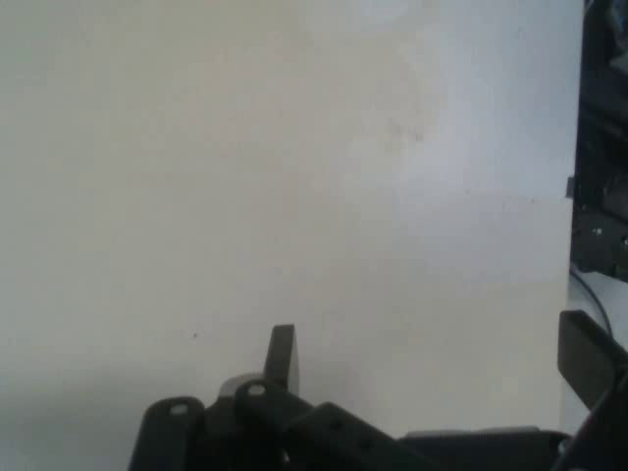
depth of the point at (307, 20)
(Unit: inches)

13.1

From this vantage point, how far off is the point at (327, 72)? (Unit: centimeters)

33.4

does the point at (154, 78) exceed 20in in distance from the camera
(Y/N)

N.

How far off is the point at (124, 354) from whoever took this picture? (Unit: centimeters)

31.6

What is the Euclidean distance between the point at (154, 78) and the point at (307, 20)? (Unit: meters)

0.090

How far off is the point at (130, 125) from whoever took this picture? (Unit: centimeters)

31.8

